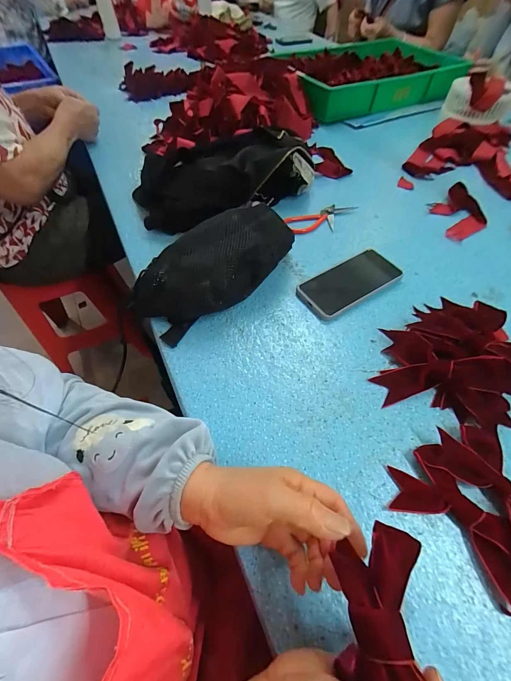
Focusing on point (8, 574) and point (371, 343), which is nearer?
point (8, 574)

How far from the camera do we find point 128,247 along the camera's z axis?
0.512m

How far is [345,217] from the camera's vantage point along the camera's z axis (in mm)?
558

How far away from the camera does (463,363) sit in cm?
33.3

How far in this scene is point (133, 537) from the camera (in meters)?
0.275

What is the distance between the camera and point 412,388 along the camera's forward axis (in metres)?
0.350

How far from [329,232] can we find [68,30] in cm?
155.5

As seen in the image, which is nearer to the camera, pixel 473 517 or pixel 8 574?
pixel 8 574

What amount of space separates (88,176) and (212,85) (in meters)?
0.385

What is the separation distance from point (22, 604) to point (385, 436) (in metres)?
0.325

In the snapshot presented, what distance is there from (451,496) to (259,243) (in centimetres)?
35.9

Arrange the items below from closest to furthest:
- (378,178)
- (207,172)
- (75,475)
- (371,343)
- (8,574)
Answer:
(8,574), (75,475), (371,343), (207,172), (378,178)

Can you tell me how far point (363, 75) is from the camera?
2.827 ft

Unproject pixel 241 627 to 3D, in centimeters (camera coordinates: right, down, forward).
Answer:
(-1.6, 33.2, 33.2)

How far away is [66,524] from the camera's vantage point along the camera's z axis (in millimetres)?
190

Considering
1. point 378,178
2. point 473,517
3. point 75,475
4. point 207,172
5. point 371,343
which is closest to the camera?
point 75,475

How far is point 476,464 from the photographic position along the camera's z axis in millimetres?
295

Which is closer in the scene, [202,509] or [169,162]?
[202,509]

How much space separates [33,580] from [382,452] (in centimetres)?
30.7

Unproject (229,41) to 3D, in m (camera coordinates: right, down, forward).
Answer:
(-0.097, -1.114, 1.070)

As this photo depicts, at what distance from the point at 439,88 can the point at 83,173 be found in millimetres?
1022

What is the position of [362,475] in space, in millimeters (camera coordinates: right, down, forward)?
(113, 143, 303)

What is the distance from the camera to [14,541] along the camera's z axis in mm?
163
